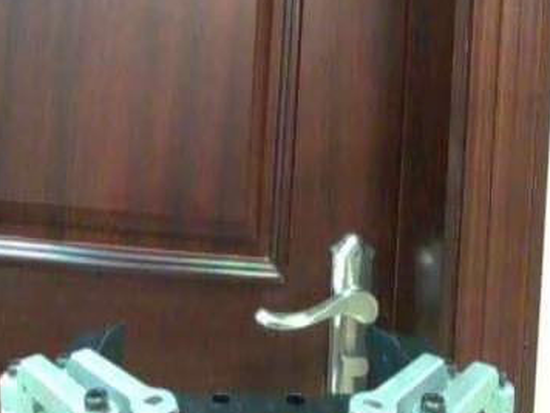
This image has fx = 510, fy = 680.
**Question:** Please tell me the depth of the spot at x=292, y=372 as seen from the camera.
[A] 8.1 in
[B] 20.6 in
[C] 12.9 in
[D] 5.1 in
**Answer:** B

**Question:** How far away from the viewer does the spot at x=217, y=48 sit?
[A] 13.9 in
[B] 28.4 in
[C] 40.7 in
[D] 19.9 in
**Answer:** D

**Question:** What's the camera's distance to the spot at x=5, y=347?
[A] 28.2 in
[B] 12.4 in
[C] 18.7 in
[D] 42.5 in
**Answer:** C

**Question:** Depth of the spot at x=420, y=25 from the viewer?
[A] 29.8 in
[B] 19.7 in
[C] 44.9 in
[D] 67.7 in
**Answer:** B

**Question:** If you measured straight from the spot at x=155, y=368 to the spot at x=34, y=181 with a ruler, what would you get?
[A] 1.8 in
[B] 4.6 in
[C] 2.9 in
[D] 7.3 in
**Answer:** D

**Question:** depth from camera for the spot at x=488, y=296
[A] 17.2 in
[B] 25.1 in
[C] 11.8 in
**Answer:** A

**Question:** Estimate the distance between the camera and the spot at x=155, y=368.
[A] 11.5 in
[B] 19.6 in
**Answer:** B

